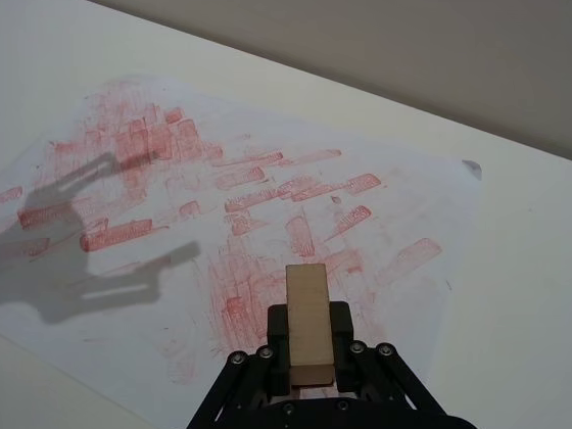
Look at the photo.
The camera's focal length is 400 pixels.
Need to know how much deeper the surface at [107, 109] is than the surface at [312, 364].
~15.9 cm

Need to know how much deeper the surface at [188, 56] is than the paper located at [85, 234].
~10.7 cm

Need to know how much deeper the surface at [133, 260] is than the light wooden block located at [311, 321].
~6.8 cm

